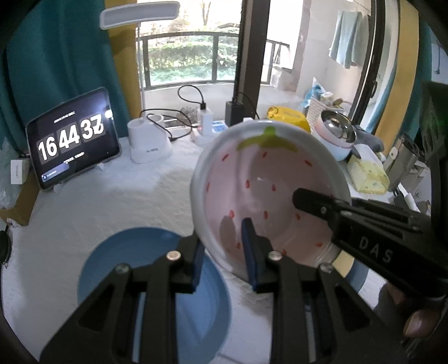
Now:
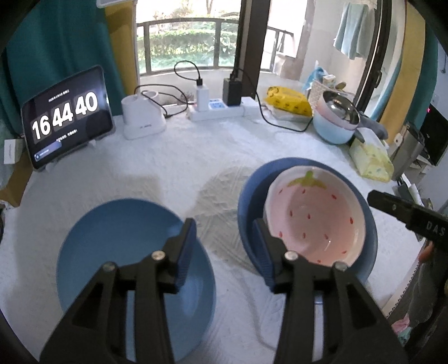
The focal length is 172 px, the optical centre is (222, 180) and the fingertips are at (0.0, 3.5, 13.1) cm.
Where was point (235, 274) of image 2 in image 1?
[246, 289]
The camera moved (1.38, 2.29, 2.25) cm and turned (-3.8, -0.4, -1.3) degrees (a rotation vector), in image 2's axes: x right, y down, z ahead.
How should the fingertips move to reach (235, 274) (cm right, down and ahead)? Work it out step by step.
Same point in image 1: (246, 289)
Lens distortion: too large to triangulate
Depth by eye: about 17.9 cm
Right of the camera: about 1.6 cm
Down from the camera: about 10.9 cm
Offset = (right, down, depth) - fingertips = (1.6, 10.9, 17.9) - (0.0, 3.5, 13.1) = (1.6, 7.4, 4.8) cm
Would the fingertips close on that exact spot? no
